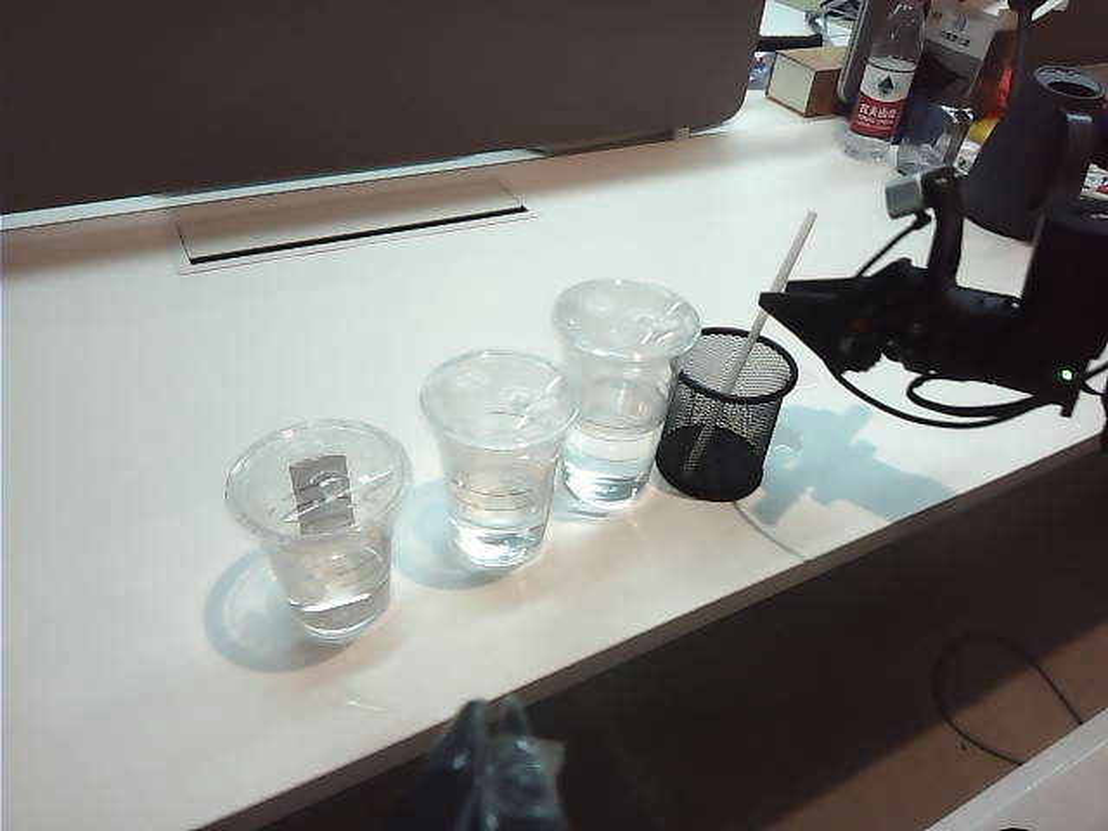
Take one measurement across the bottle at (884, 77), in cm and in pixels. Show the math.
Actual span ≈ 6.6 cm
Edge pixels: (863, 71), (910, 86)
Span in the image = sqrt((910 - 863)^2 + (86 - 71)^2) = 49 px
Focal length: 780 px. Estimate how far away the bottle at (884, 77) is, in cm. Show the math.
Distance from the camera = focal length * actual span / span in the image = 780 * 6.6 / 49 = 105.1 cm
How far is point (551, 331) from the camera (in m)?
0.750
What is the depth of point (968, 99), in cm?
118.7
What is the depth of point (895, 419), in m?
0.682
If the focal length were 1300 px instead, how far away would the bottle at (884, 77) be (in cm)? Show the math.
Distance from the camera = focal length * actual span / span in the image = 1300 * 6.6 / 49 = 175.1 cm
